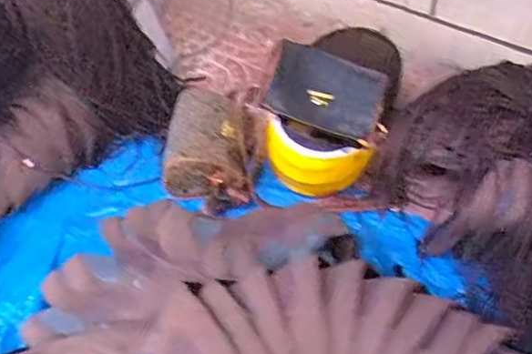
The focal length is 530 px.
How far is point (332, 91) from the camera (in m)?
0.945
